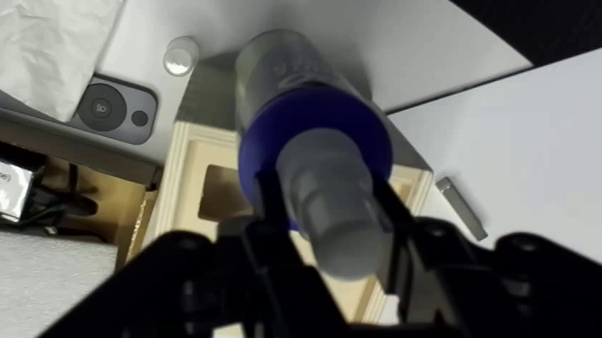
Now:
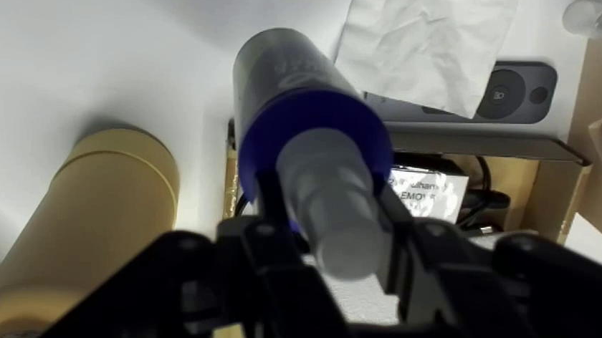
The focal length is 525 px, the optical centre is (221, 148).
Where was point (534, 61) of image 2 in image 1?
[142, 86]
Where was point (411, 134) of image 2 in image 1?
[12, 123]
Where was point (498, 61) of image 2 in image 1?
[100, 75]
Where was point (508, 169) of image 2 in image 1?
[114, 185]
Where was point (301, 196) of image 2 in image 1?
on the gripper
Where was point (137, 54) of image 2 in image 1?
out of view
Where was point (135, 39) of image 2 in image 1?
out of view
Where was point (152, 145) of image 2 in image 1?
out of view
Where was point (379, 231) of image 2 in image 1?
on the gripper
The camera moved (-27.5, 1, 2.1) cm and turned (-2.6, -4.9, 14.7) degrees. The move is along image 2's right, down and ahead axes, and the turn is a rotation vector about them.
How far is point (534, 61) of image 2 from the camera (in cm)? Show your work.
In image 1: (142, 86)
Lens distortion: small
Corrected for the turn = (142, 86) rotated by (2.6, 4.9, -14.7) degrees = (171, 79)
Parallax in x = 171 - 534 = -363 px
Pixels from centre = 171 - 221 = -50 px
Depth = (focal length × move right - pixels from centre × move ahead) / parallax = (525 × (-27.5) - (-50) × 2.1) / (-363) = (-14437.5 - (-105)) / (-363) = -14332.5 / (-363) = 39.5 cm
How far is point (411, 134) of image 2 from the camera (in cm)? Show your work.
In image 1: (12, 123)
Lens distortion: small
Corrected for the turn = (12, 123) rotated by (2.6, 4.9, -14.7) degrees = (59, 147)
Parallax in x = 59 - 411 = -352 px
Pixels from centre = 59 - 221 = -162 px
Depth = (focal length × move right - pixels from centre × move ahead) / parallax = (525 × (-27.5) - (-162) × 2.1) / (-352) = (-14437.5 - (-340.2)) / (-352) = -14097.3 / (-352) = 40.0 cm
